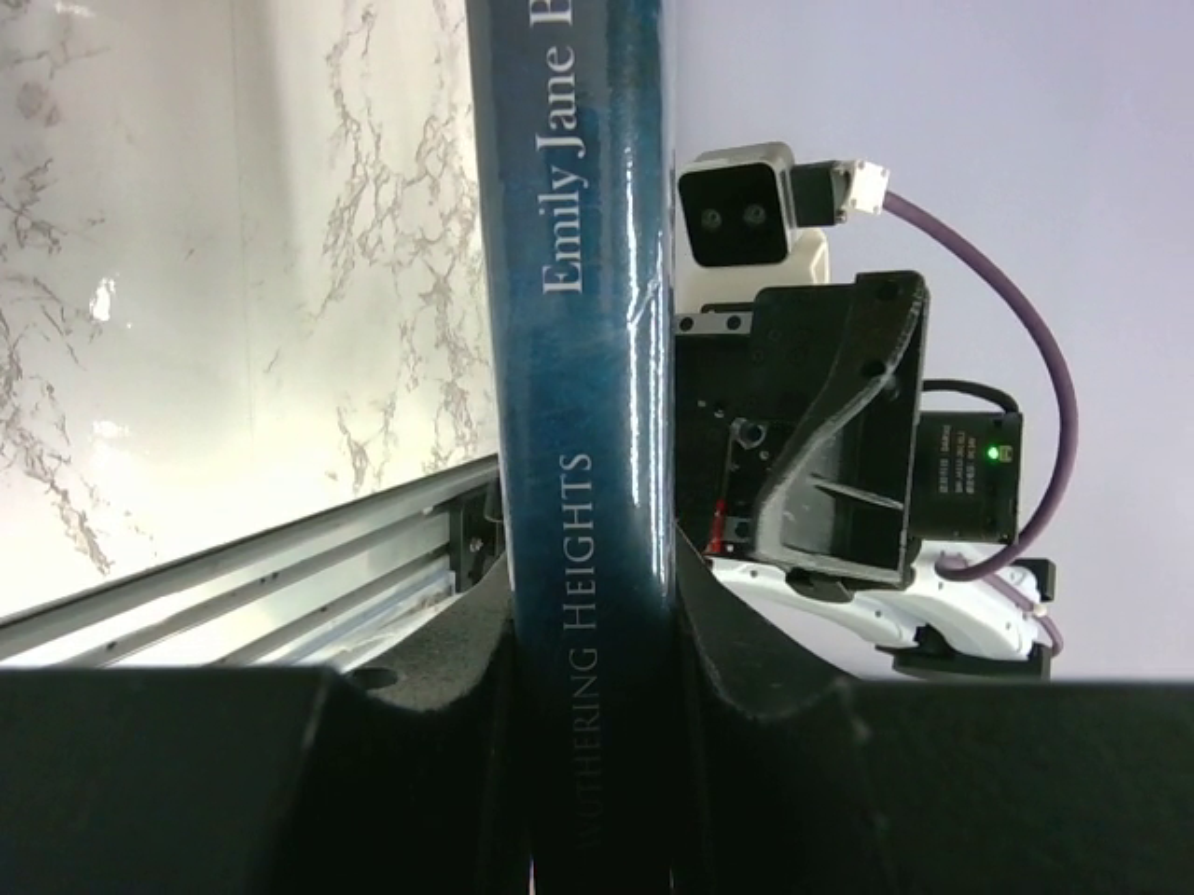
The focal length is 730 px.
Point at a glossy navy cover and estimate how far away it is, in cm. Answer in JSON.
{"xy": [569, 92], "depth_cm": 7.2}
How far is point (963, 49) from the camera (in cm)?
66.2
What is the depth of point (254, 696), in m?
0.04
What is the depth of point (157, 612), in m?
0.30
